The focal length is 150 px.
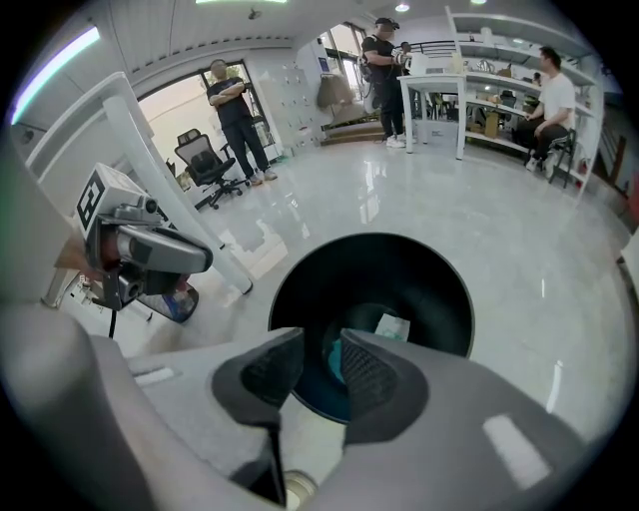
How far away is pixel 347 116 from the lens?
2.855m

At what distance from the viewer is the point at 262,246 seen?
2.420 feet

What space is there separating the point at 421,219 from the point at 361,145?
2.161 meters

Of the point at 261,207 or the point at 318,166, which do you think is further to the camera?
the point at 318,166

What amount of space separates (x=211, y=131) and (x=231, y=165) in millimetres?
1622

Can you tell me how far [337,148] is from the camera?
2264mm

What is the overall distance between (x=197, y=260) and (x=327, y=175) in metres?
1.339

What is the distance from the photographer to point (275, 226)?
2.769 ft

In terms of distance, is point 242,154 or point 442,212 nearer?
point 442,212

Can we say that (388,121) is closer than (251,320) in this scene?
No

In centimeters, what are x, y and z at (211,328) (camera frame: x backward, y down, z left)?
(-46.6, 28.5, 42.2)

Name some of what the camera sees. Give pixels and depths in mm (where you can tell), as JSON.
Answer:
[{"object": "office chair", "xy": [199, 161], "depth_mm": 1527}, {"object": "packet", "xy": [390, 326]}]

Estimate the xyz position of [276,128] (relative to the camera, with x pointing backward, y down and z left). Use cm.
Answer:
(-266.3, -277.6, 99.8)

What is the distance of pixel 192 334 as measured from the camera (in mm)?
463

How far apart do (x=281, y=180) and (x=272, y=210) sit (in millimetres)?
788

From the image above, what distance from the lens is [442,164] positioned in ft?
3.065

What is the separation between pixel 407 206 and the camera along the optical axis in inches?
25.50

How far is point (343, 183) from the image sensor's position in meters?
1.023
